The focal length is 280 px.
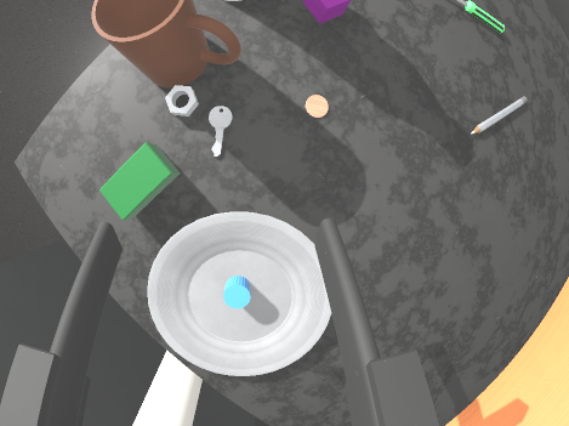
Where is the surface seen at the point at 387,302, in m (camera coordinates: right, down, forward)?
(0.117, 0.101, 0.290)

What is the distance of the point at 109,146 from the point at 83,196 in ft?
0.199

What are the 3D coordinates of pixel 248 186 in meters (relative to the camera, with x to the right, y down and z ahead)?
(-0.033, -0.024, 0.252)

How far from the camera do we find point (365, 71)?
25.0 centimetres

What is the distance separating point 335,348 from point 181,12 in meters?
0.341

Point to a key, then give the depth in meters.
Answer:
(220,125), 0.238 meters

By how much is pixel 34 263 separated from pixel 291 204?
610 millimetres

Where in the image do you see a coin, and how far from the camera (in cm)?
(317, 106), 24.7 cm

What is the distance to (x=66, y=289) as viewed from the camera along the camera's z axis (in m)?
0.496

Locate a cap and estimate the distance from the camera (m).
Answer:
[237, 291], 0.239 m

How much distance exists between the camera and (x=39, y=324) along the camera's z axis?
0.365m

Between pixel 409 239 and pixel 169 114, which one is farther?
pixel 409 239

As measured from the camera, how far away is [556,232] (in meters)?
0.327

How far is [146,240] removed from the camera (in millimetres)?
248

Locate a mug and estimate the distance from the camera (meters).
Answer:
(171, 40), 0.147 meters

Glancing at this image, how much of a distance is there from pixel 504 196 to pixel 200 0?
1.418 ft

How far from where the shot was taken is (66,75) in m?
0.823

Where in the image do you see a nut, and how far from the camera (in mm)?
(176, 96), 227 mm

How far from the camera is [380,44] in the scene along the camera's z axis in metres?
0.247

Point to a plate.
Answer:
(273,282)

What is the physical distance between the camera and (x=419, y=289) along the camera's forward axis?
0.293m
